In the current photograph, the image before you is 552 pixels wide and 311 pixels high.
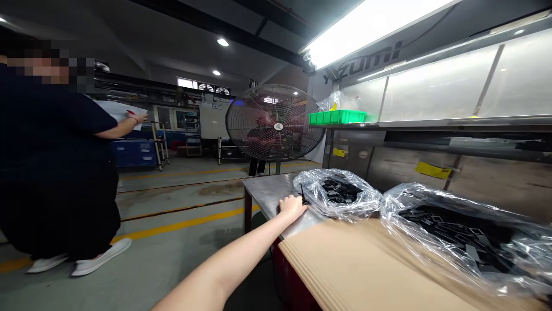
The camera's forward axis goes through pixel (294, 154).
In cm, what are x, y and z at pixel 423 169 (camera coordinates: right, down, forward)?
(46.7, 7.1, 49.8)

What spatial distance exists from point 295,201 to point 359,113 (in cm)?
57.2

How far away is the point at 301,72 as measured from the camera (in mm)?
4509

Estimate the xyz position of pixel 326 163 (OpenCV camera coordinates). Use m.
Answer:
(0.208, 0.075, 0.903)

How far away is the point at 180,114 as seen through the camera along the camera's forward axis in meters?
4.835

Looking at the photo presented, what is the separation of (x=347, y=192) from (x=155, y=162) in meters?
4.003

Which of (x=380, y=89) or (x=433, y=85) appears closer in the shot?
(x=433, y=85)

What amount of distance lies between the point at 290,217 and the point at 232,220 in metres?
1.392

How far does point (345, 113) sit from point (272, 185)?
53.2cm

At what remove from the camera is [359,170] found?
2.353 ft

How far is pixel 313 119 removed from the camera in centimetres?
71.3

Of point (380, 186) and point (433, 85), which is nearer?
point (433, 85)

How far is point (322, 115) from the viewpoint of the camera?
2.196ft

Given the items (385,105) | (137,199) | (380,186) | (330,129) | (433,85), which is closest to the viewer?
(433,85)

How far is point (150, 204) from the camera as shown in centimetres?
168.1

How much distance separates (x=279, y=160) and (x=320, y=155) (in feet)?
1.121

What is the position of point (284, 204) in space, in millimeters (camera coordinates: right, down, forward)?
(-31, 191, 399)

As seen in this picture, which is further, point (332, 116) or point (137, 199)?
point (137, 199)

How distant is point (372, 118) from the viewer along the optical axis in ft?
2.138

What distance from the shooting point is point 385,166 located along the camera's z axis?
0.626 meters

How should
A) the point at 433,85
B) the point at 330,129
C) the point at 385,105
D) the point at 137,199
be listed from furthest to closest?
the point at 137,199 → the point at 330,129 → the point at 385,105 → the point at 433,85

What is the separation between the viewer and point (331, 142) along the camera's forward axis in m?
0.871

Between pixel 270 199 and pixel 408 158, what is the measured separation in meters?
0.574
